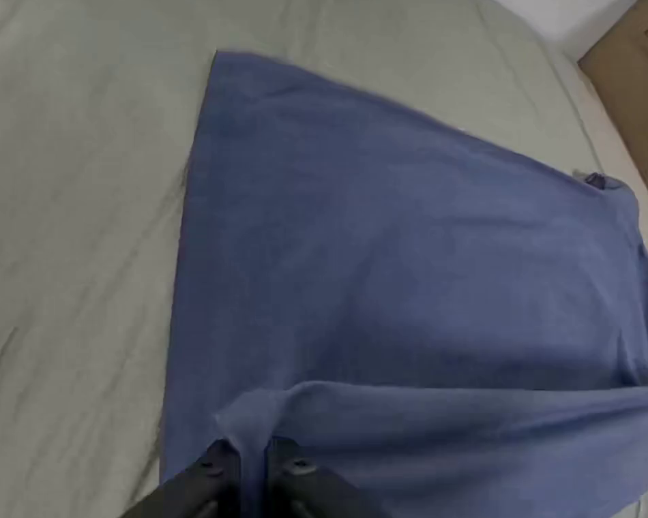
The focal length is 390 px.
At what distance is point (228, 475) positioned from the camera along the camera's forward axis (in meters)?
0.08

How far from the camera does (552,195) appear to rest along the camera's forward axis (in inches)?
15.50

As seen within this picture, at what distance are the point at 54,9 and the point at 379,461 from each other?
0.41 meters

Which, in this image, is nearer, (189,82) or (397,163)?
(189,82)

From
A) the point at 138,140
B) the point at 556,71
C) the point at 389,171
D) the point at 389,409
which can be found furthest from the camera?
the point at 556,71

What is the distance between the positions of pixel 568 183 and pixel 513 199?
0.16 metres

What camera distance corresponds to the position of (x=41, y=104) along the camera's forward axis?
7.39 inches

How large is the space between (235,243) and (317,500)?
15.0 cm

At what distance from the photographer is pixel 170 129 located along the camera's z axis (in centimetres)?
21.8

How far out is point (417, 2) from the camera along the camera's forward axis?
0.50m

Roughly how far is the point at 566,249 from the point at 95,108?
0.43m

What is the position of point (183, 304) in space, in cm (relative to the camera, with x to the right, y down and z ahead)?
(-6.7, 2.2, 17.7)

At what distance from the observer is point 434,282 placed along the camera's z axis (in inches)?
9.96

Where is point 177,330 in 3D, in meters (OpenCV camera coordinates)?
(-0.068, 0.033, 0.170)

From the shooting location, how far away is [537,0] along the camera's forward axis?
0.78m

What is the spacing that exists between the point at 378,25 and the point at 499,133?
0.18 meters

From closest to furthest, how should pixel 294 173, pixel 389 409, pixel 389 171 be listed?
pixel 389 409 < pixel 294 173 < pixel 389 171

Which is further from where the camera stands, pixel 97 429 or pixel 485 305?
pixel 485 305

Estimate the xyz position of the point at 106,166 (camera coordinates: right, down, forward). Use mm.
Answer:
(-119, -54, 190)

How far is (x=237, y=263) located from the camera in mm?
198

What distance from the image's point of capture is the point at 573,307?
32.5cm

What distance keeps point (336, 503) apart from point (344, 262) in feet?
0.54

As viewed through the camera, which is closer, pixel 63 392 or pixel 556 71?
pixel 63 392
